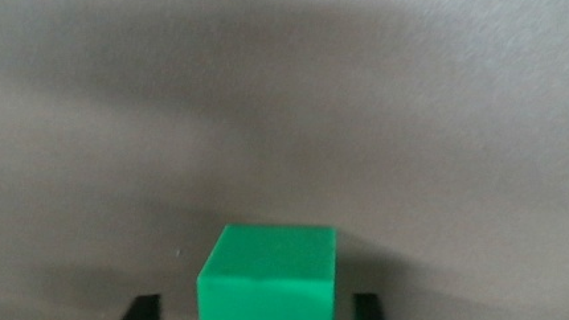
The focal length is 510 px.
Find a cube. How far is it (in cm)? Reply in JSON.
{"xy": [269, 310], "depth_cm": 12.6}
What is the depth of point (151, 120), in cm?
14.7
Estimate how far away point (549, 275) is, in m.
0.146
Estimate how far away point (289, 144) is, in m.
0.145
